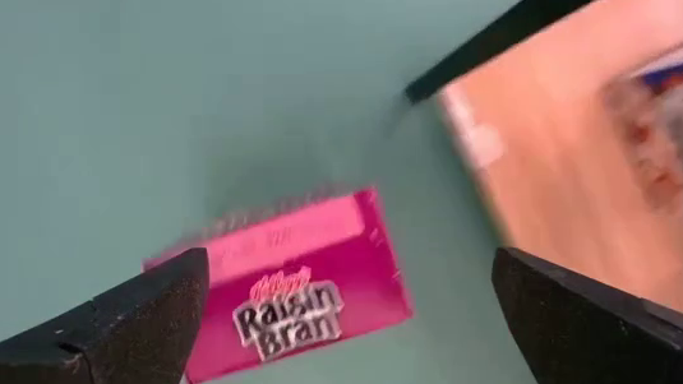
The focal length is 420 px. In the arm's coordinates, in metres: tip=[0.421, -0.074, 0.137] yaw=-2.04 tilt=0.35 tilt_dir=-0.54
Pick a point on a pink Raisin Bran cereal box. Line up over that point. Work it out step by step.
Pink Raisin Bran cereal box: pixel (308, 290)
Spot straight below the gripper: (357, 263)
Offset right in the image ≈ -0.014 m
Offset up in the image ≈ -0.007 m
Image right, in the arm's axes = (cos(yaw), sin(yaw)) = (cos(-2.04), sin(-2.04)) = (-0.452, -0.892)
Image up, in the arm's axes = (-sin(yaw), cos(yaw)) = (0.892, -0.452)
Move = offset right * image right + offset up * image up = -0.014 * (-0.452, -0.892) + (-0.007) * (0.892, -0.452) = (0.000, 0.016) m
New position = tip + move = (0.421, -0.074) + (0.000, 0.016) = (0.421, -0.058) m
Distance to move = sqrt(0.000^2 + 0.016^2) = 0.016 m
Lined up already (within 0.02 m)? 0.016 < 0.02, so yes
